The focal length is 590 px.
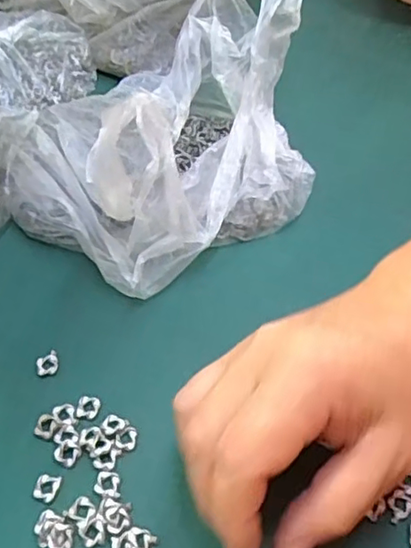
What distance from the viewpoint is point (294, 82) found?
1.443ft

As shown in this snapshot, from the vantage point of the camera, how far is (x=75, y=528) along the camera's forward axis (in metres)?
0.254

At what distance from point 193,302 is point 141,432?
74 millimetres

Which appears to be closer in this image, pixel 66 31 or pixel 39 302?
pixel 39 302

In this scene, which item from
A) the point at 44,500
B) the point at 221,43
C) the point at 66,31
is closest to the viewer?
the point at 44,500

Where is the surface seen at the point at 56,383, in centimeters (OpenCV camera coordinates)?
(-7.2, 5.1, 29.0)

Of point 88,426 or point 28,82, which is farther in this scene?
point 28,82

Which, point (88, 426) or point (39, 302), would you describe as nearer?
point (88, 426)

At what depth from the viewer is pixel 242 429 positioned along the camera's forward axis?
0.690 feet

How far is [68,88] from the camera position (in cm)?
40.0

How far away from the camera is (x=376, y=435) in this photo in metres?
0.223

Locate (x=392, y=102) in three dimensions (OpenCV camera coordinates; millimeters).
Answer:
(139, -127, 430)

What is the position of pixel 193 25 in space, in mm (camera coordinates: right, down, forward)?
(-7, -162, 371)

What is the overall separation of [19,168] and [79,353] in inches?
4.75

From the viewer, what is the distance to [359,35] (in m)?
0.477

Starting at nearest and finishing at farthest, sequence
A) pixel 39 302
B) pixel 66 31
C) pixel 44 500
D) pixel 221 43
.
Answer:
pixel 44 500
pixel 39 302
pixel 221 43
pixel 66 31

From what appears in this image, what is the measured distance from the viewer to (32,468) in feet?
0.878

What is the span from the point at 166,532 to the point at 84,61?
313 mm

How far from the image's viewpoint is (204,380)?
0.805 ft

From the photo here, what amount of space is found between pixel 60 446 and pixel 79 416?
0.015 m

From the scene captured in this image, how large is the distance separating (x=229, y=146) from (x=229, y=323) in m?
0.098

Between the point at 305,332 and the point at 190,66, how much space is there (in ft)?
0.705

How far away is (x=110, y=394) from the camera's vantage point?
0.288 metres
